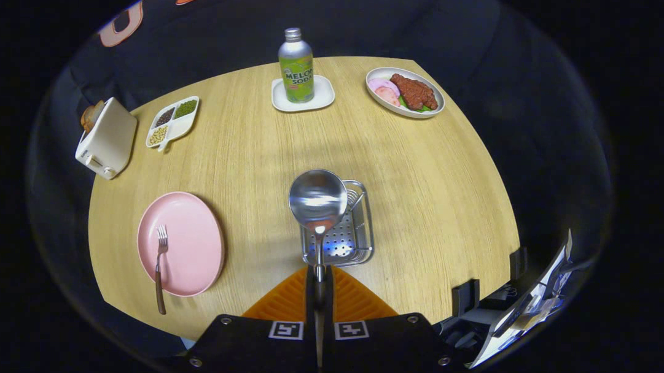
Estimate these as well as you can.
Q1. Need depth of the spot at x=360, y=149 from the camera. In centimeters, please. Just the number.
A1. 34.7

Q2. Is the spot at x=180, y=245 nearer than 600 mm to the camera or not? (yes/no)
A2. Yes.

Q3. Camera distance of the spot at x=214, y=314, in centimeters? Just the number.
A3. 22.4

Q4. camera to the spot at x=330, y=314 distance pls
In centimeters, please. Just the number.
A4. 7.7

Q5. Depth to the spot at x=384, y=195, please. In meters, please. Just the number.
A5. 0.315

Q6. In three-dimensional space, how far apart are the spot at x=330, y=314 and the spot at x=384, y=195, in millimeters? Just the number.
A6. 258

